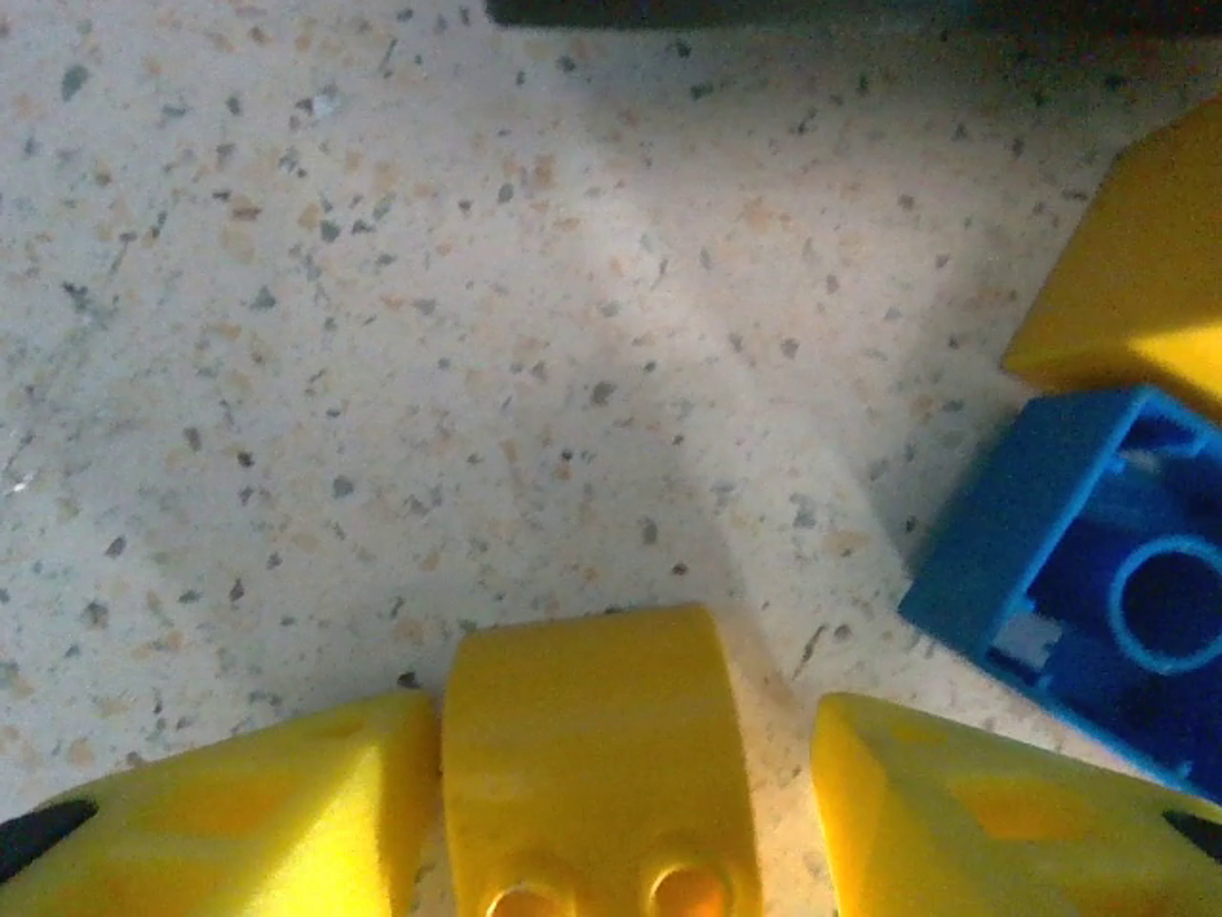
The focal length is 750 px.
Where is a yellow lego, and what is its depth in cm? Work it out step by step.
Location: (596, 788)
Opposite edges: (444, 790), (744, 758)
Size in the image = sqrt((744 - 444)**2 + (790 - 758)**2) = 302 px
Actual size ~ 3.0 cm
Distance = focal length * actual size / size in the image = 750 * 3.0 / 302 = 7.5 cm
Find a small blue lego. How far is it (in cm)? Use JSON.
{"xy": [1072, 574], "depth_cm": 7.8}
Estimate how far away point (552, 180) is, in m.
0.093
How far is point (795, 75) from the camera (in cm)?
9.3
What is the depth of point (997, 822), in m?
0.072
